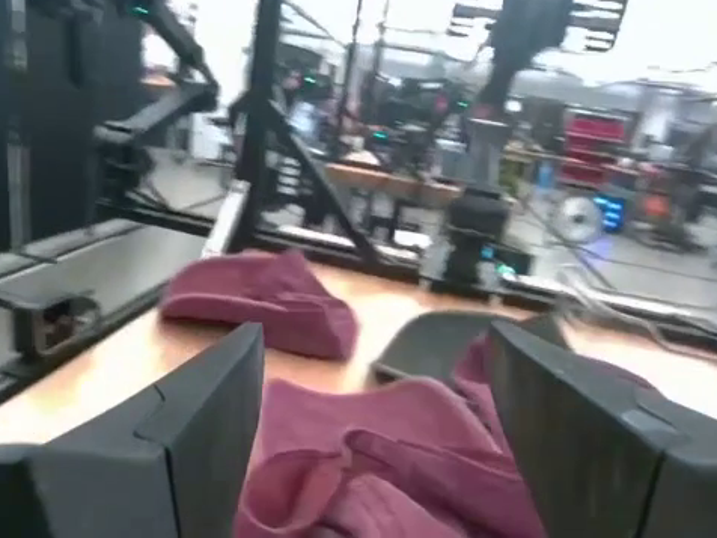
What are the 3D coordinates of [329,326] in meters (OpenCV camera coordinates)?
(-0.031, 0.058, 0.492)

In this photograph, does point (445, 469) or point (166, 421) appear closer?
point (166, 421)

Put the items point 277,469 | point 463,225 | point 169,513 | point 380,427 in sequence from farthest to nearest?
point 463,225 → point 380,427 → point 277,469 → point 169,513

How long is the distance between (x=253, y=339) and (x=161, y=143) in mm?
822

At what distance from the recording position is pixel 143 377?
0.412 metres

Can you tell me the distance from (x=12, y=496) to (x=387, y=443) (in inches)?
13.29

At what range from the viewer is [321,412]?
0.393 meters

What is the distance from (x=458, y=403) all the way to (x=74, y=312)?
0.341 meters

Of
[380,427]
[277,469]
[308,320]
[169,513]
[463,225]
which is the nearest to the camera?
[169,513]

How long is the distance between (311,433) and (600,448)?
0.324 m

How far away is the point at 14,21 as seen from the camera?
205.9 centimetres

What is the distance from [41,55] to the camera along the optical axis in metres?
2.218

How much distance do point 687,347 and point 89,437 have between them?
0.866 metres

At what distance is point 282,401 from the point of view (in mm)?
366

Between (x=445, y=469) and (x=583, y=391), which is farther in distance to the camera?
(x=445, y=469)

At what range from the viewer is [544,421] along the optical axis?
8.1cm

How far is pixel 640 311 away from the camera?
2.685 feet

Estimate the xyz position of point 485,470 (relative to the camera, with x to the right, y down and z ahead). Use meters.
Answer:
(0.081, 0.130, 0.317)

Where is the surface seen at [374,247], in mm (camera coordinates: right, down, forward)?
(23, -34, 794)

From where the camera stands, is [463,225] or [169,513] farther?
[463,225]

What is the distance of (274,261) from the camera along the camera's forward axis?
0.609 meters

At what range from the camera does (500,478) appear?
313mm

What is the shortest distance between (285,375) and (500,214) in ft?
1.393
